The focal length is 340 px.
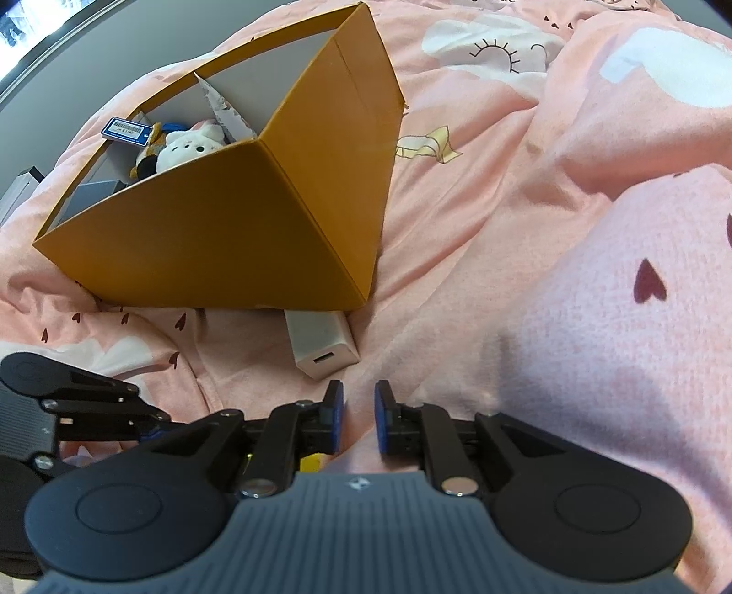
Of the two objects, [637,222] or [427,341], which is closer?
[637,222]

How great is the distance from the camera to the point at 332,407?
10.3 cm

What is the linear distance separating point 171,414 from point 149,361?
0.046m

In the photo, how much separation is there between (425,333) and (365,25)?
22.9 centimetres

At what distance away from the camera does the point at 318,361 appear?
0.203m

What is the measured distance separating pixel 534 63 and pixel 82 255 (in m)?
0.470

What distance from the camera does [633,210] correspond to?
88 millimetres

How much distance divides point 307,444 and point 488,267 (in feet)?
0.373

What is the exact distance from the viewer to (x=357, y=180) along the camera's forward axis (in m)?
0.185

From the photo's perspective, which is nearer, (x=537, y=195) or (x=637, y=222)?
(x=637, y=222)

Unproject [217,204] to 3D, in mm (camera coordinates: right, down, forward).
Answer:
(-60, -43, 131)

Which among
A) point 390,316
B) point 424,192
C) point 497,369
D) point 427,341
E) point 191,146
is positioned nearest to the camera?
point 497,369

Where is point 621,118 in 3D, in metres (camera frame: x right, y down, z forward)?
(0.136, -0.098, 0.118)

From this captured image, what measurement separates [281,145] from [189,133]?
0.792 ft

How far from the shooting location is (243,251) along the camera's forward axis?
16.2 cm

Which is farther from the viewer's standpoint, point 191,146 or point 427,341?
point 191,146

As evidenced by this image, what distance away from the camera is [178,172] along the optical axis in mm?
114

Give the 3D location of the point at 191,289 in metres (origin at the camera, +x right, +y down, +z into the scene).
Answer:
(-0.117, -0.013, 0.217)

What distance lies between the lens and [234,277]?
189mm

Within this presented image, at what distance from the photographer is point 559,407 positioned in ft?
0.262

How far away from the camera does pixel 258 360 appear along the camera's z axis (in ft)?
0.744

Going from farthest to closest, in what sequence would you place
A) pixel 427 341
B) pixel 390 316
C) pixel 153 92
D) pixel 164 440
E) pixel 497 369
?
pixel 153 92 → pixel 390 316 → pixel 427 341 → pixel 497 369 → pixel 164 440

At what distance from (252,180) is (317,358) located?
4.57 inches
